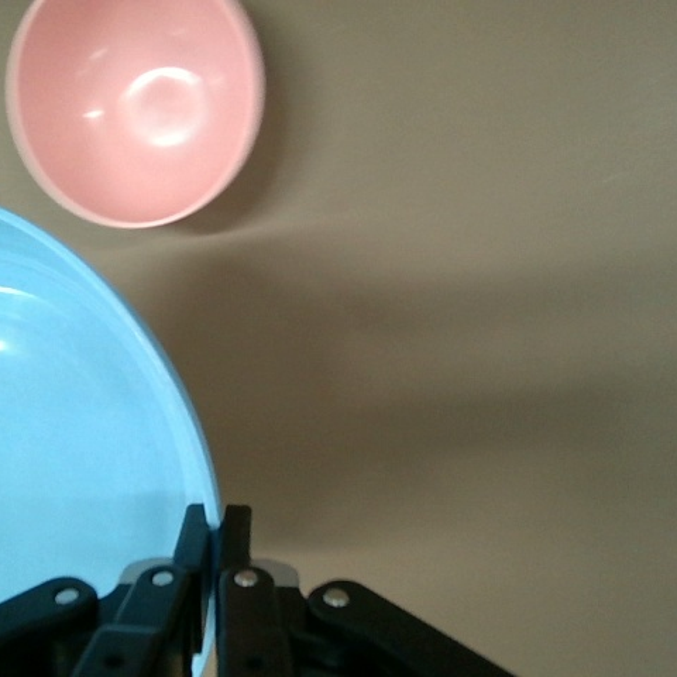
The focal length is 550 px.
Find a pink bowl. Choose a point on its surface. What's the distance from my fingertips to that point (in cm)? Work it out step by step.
Where the fingertips would meet: pixel (221, 539), depth ≈ 16.4 cm
Pink bowl: pixel (136, 95), depth ≈ 32.4 cm
Ahead = object depth - fingertip depth = 32.4 - 16.4 = 16.0 cm
Right of the fingertips ≈ -6.2 cm
Down from the fingertips ≈ -20.6 cm
Straight-line distance = √(ahead² + right² + down²) = √(16.0² + (-6.2)² + (-20.6)²) = 26.8 cm
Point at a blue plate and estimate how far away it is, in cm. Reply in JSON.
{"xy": [2, 433], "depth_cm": 20.9}
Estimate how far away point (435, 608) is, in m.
0.367
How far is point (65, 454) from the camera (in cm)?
20.4
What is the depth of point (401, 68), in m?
0.307
